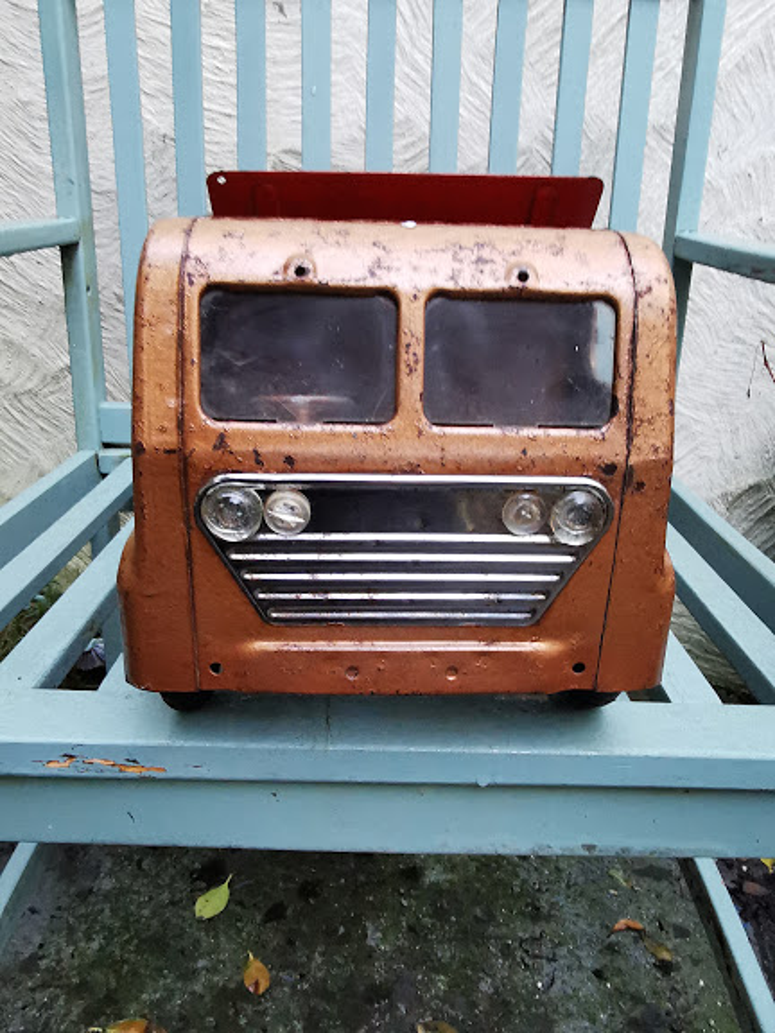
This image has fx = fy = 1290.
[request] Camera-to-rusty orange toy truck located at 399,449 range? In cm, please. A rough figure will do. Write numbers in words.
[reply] Fifty-four centimetres.
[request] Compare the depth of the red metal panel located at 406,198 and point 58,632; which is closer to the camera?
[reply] The red metal panel located at 406,198.
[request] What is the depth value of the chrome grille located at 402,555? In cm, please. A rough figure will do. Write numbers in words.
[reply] Fifty-five centimetres.
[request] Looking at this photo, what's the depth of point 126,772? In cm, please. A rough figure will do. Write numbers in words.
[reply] Fifty-nine centimetres.
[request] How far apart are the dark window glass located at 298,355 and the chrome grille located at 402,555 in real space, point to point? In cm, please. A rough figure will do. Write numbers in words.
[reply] Nine centimetres.
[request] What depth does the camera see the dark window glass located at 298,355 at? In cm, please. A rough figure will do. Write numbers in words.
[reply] Fifty-four centimetres.
